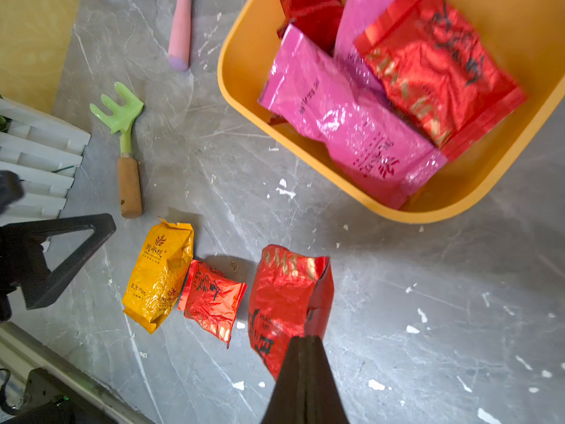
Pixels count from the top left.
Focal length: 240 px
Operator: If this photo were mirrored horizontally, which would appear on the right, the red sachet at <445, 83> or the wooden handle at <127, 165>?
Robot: The wooden handle.
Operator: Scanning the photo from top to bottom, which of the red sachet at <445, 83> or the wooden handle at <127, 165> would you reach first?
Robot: The red sachet.
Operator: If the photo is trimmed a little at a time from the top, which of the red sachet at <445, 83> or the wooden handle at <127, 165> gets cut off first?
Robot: The red sachet.
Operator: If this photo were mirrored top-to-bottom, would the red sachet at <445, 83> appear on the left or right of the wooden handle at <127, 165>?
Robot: Right.
